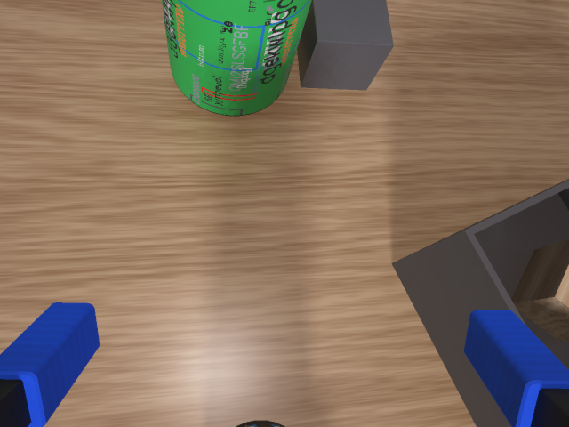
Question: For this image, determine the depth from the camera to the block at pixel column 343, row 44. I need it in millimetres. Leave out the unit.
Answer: 236

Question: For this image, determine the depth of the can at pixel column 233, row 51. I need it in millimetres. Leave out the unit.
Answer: 199

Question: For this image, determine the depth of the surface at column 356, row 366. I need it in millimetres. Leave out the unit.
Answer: 228

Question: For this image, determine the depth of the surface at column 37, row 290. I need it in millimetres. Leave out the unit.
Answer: 212

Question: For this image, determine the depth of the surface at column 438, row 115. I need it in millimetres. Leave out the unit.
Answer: 287

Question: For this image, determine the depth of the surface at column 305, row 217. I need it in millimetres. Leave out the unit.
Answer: 248

